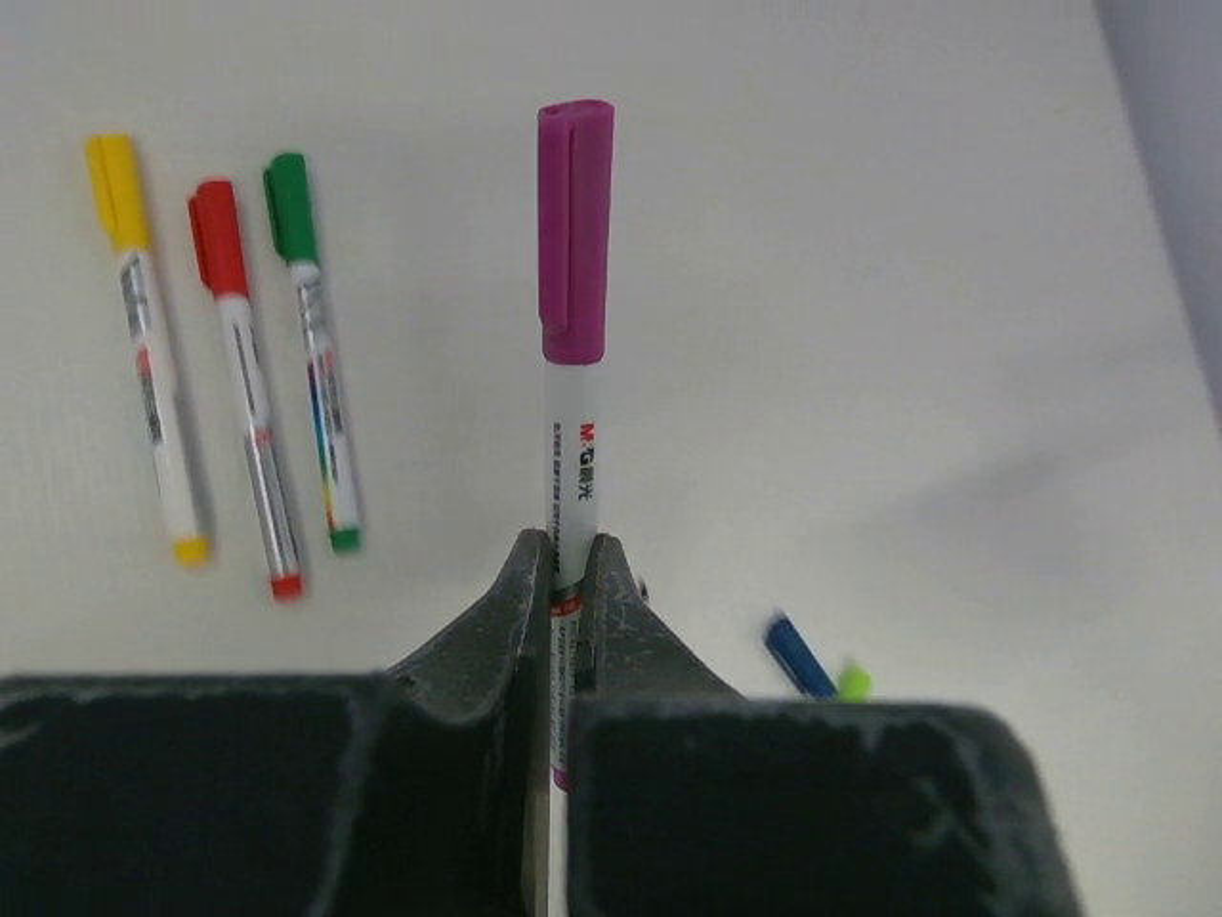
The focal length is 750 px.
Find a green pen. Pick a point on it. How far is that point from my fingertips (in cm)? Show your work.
Where the fingertips would meet: at (615, 558), depth ≈ 14.9 cm
Green pen: at (287, 182), depth ≈ 25.7 cm
Forward = object depth − fingertip depth = 25.7 − 14.9 = 10.8 cm
Right of the fingertips ≈ -11.3 cm
Down from the fingertips ≈ -11.6 cm
Straight-line distance = √(forward² + right² + down²) = √(10.8² + (-11.3)² + (-11.6)²) = 19.5 cm
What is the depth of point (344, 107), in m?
0.281
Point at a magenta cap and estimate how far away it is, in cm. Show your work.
Location: (575, 128)
Opposite edges: (576, 102), (576, 363)
Apparent size = 363 − 102 = 261 px
Actual size ≈ 4.1 cm
Distance from the camera = focal length × actual size / apparent size = 750 × 4.1 / 261 = 11.8 cm
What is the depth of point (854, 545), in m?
0.351
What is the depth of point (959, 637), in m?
0.371
